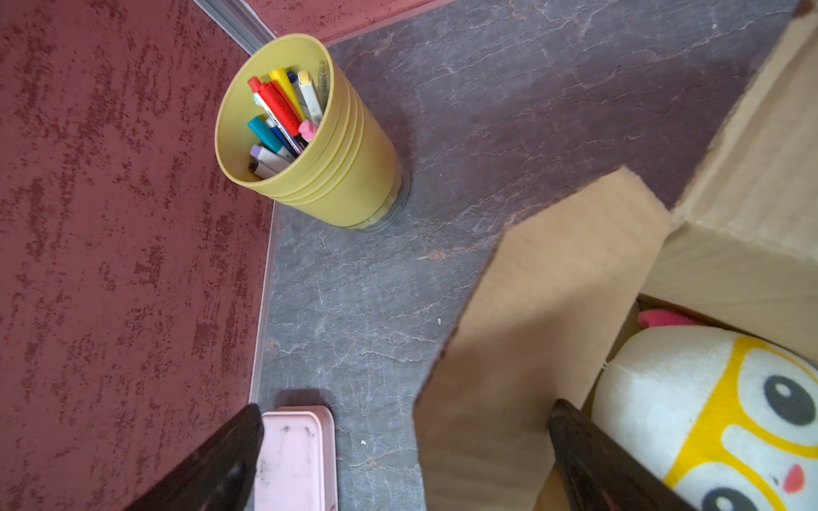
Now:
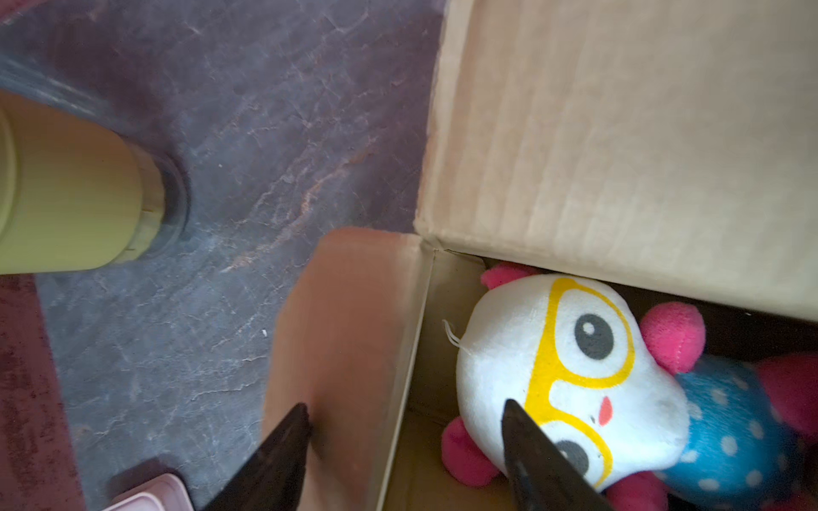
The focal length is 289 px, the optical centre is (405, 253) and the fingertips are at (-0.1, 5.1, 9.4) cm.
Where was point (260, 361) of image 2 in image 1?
[428, 344]
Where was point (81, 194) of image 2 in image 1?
[373, 172]
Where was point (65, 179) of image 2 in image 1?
[371, 160]
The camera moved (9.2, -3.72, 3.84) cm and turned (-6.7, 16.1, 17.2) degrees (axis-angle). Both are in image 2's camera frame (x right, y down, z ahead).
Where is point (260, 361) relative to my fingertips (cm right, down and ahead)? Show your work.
Same point in image 1: (428, 344)
Lens distortion: small
Without the rotation = (428, 344) rotated by (6.7, -16.1, -17.2) degrees = (368, 310)
Disparity in x = 368 - 260 = 108 px
Pixels from centre = 368 - 405 = -37 px
Depth = (focal length * move right - pixels from centre * move ahead) / disparity = (289 * 9.2 - (-37) * 3.84) / 108 = (2658.8 - (-142.08)) / 108 = 2800.88 / 108 = 25.9 cm
Right of the camera ≈ -13.1 cm
Down from the camera ≈ 9.1 cm
From the fingertips = (right, down, depth) - fingertips = (-13.1, 9.1, 25.9) - (-0.1, 5.1, 9.4) = (-13.0, 4.0, 16.5) cm
Between the fingers? no
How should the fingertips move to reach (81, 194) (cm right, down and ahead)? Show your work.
Same point in image 1: (373, 172)
Lens distortion: small
Without the rotation = (373, 172) rotated by (6.7, -16.1, -17.2) degrees = (252, 154)
Disparity in x = 252 - 81 = 171 px
Pixels from centre = 252 - 405 = -153 px
Depth = (focal length * move right - pixels from centre * move ahead) / disparity = (289 * 9.2 - (-153) * 3.84) / 171 = (2658.8 - (-587.52)) / 171 = 3246.32 / 171 = 19.0 cm
Right of the camera ≈ -21.5 cm
Down from the camera ≈ -3.6 cm
From the fingertips = (right, down, depth) - fingertips = (-21.5, -3.6, 19.0) - (-0.1, 5.1, 9.4) = (-21.4, -8.7, 9.6) cm
Between the fingers? no
